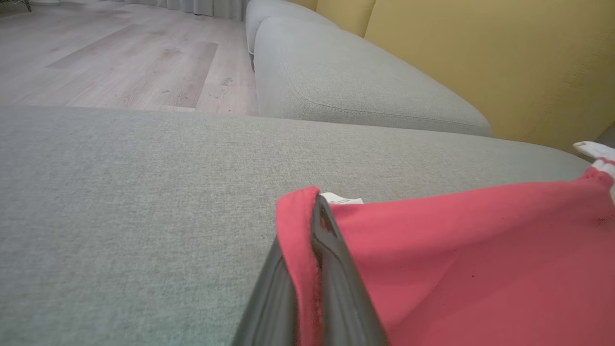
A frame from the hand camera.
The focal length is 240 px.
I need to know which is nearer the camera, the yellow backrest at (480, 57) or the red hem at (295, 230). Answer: the red hem
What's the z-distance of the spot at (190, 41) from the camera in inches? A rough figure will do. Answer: about 70 inches
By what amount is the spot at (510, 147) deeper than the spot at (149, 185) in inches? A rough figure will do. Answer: about 9 inches
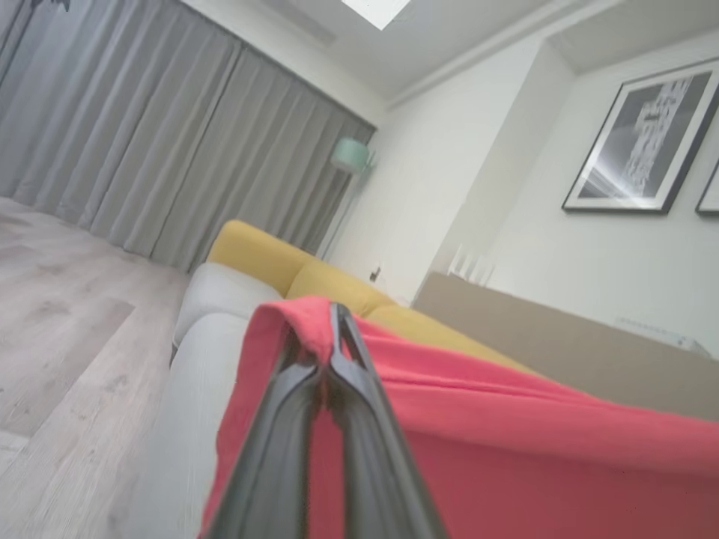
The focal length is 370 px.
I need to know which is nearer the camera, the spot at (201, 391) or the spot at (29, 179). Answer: the spot at (201, 391)
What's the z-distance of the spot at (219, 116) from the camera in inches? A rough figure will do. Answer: about 123 inches
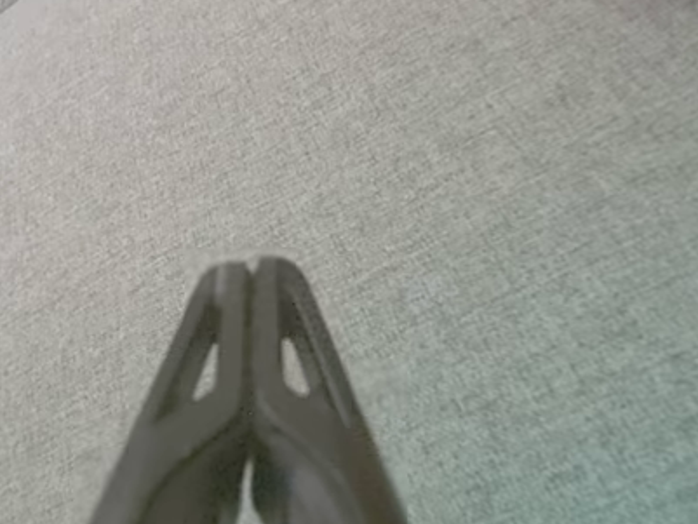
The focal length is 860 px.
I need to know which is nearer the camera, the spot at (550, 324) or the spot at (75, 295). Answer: the spot at (550, 324)
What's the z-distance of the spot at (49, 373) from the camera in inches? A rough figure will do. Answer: about 8 inches
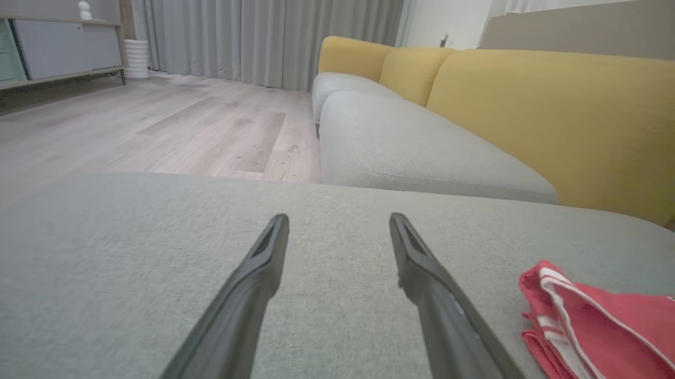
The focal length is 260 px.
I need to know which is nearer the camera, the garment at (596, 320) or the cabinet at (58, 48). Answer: the garment
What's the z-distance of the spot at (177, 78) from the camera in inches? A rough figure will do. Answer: about 112 inches
